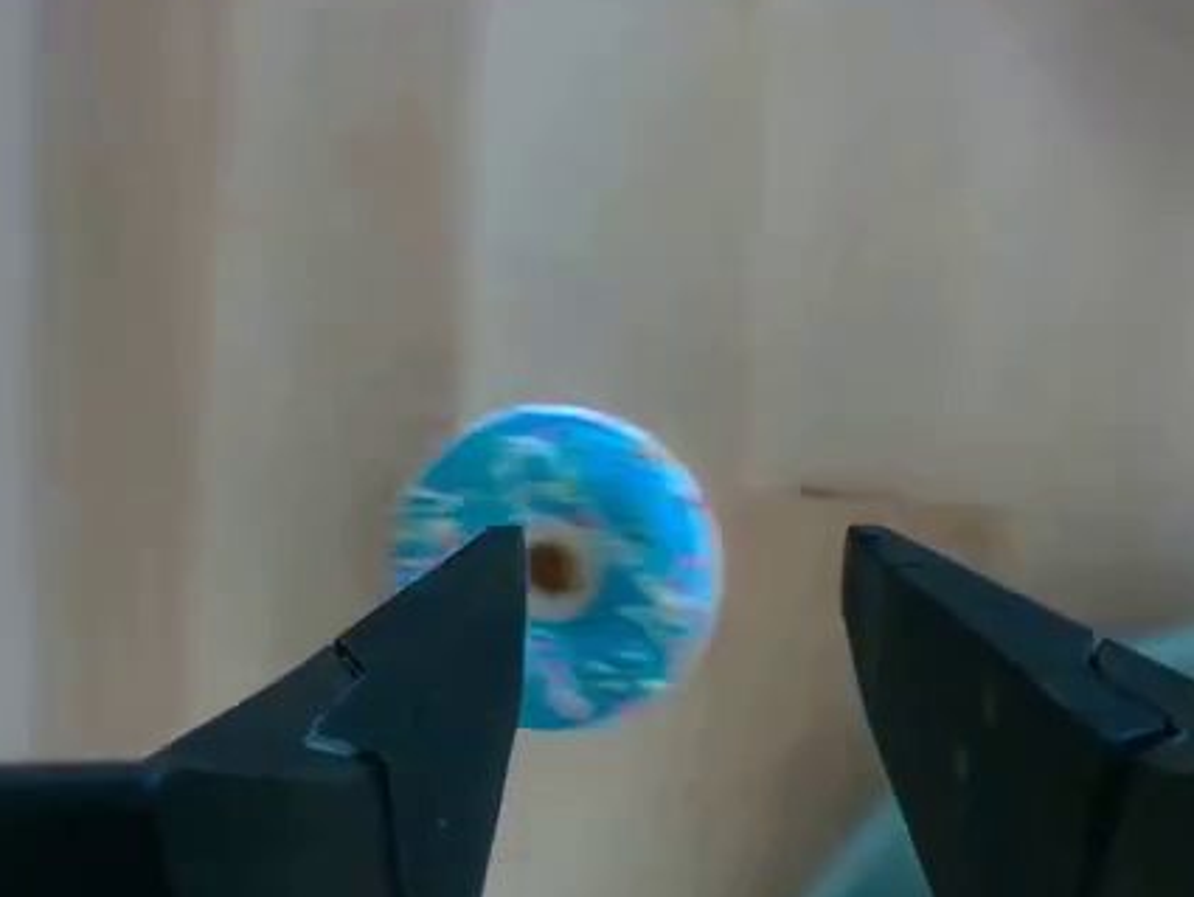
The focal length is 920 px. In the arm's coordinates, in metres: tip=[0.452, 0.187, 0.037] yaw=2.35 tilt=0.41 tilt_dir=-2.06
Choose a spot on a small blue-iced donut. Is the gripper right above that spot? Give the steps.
Small blue-iced donut: pixel (554, 569)
Going straight down, the gripper lands at: (710, 553)
Error right in the image ≈ -0.023 m
Error up in the image ≈ -0.003 m
Image right, in the arm's axes = (cos(yaw), sin(yaw)) = (cos(2.35), sin(2.35)) = (-0.703, 0.711)
Image up, in the arm's axes = (-sin(yaw), cos(yaw)) = (-0.711, -0.703)
Move = error right * image right + error up * image up = -0.023 * (-0.703, 0.711) + (-0.003) * (-0.711, -0.703) = (0.018, -0.014) m
Goal = tip + move = (0.452, 0.187) + (0.018, -0.014) = (0.470, 0.173) m
Length of the move = sqrt(0.018^2 + (-0.014)^2) = 0.023 m
Lined up (within 0.02 m)? 0.023 >= 0.02, so no
